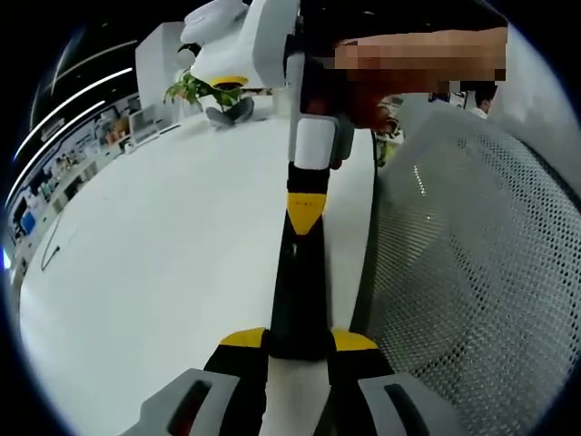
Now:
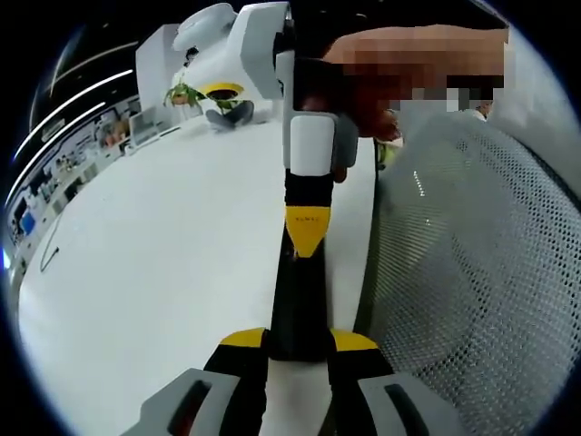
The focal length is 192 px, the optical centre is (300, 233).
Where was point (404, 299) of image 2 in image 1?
[402, 296]
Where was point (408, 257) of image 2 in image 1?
[406, 254]
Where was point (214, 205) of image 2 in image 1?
[214, 202]
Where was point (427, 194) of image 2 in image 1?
[427, 191]
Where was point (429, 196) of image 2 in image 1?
[429, 193]
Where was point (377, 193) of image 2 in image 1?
[376, 189]
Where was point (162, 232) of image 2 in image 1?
[161, 229]
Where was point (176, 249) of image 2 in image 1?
[176, 246]
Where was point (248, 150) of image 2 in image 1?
[247, 147]
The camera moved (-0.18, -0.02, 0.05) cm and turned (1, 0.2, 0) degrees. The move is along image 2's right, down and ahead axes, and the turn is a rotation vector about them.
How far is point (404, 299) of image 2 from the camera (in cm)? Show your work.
Same point in image 1: (402, 296)
Lens distortion: too large to triangulate
Depth by eye ≈ 13.0 cm
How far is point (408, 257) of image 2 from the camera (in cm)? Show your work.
Same point in image 1: (406, 254)
Lens distortion: too large to triangulate
Depth by eye ≈ 15.2 cm
